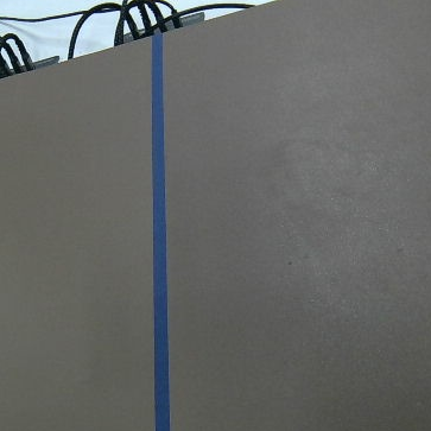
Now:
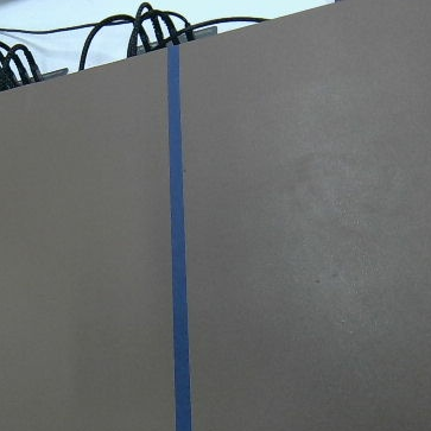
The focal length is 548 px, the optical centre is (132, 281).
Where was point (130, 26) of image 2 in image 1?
[117, 14]
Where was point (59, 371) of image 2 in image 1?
[47, 350]
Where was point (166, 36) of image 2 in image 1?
[153, 23]
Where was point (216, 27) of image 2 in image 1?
[203, 14]
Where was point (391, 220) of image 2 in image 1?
[360, 203]
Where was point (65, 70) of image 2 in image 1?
[56, 58]
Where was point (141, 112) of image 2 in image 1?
[126, 100]
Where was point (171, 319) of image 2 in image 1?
[152, 301]
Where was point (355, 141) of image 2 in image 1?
[329, 127]
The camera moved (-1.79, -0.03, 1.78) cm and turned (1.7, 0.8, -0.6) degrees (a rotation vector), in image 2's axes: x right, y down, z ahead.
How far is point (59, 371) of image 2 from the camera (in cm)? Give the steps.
In image 1: (47, 350)
Lens distortion: small
Corrected for the turn = (47, 350) rotated by (-1.7, -0.8, 0.6) degrees = (38, 366)
Disparity in x = 38 - 59 = -21 px
Pixels from centre = 38 - 132 = -94 px
Depth = (focal length × move right - pixels from centre × move ahead) / disparity = (548 × (-1.79) - (-94) × 1.78) / (-21) = (-980.92 - (-167.32)) / (-21) = -813.6 / (-21) = 38.7 cm
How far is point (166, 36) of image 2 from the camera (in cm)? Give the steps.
In image 1: (153, 23)
Lens distortion: small
Corrected for the turn = (153, 23) rotated by (-1.7, -0.8, 0.6) degrees = (148, 43)
Disparity in x = 148 - 166 = -18 px
Pixels from centre = 148 - 132 = 16 px
Depth = (focal length × move right - pixels from centre × move ahead) / disparity = (548 × (-1.79) - 16 × 1.78) / (-18) = (-980.92 - 28.48) / (-18) = -1009.4 / (-18) = 56.1 cm
